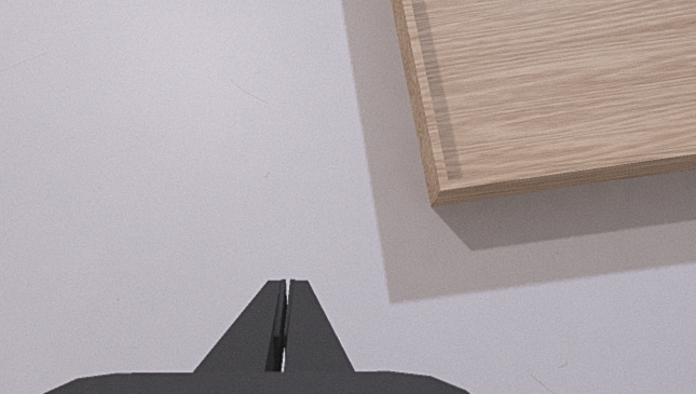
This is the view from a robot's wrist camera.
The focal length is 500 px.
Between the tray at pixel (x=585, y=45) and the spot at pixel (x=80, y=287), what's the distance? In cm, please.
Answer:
Just about 27 centimetres.
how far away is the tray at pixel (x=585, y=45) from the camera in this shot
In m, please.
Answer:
That's 0.24 metres.
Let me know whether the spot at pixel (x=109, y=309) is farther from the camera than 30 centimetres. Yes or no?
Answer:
No
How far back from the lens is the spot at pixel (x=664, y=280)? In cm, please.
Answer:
Estimated at 22 centimetres.
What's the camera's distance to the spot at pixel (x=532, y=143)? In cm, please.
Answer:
The camera is 23 centimetres from the spot at pixel (x=532, y=143).
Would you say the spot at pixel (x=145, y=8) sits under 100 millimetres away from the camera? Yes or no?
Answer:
No
